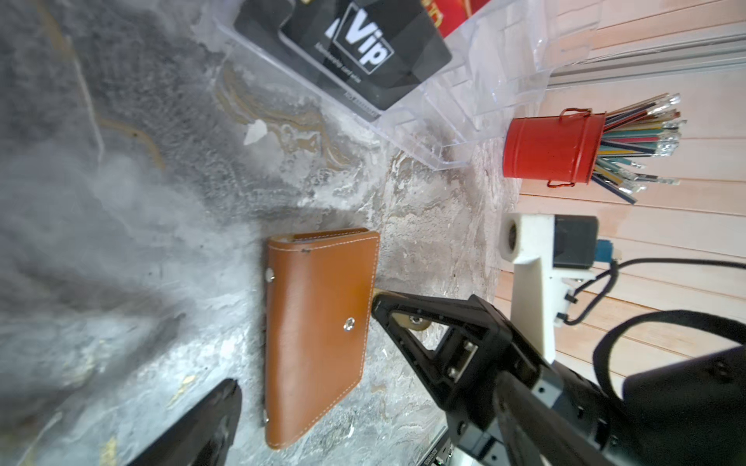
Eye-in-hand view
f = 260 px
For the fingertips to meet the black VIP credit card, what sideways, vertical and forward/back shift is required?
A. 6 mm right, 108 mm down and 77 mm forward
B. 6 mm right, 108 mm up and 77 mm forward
B.
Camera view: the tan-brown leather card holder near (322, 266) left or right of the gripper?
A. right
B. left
B.
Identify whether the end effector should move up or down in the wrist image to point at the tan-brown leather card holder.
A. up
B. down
A.
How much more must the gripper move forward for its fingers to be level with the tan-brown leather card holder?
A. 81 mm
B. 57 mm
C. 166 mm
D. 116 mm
B.
